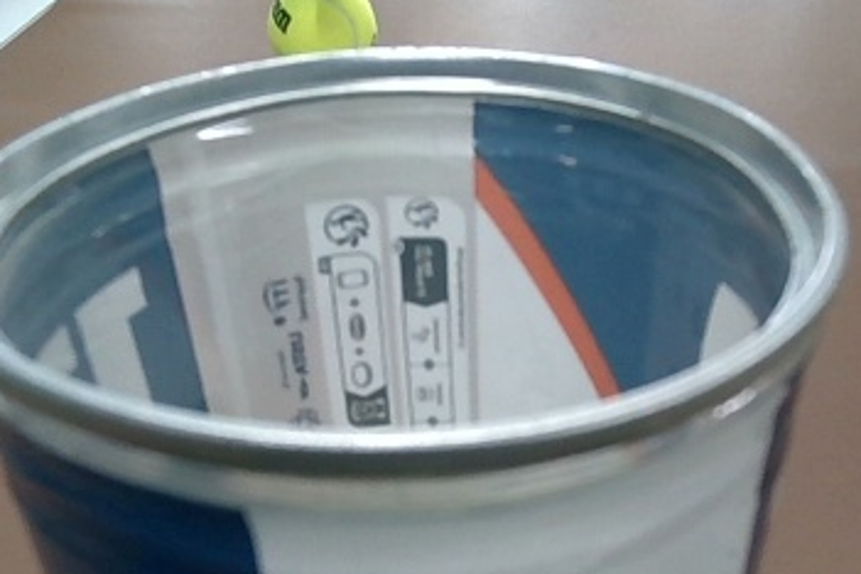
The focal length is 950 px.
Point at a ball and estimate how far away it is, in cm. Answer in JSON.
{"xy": [310, 20], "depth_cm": 54.4}
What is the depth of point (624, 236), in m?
0.132
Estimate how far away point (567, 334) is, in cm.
14.4
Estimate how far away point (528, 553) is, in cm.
8.0
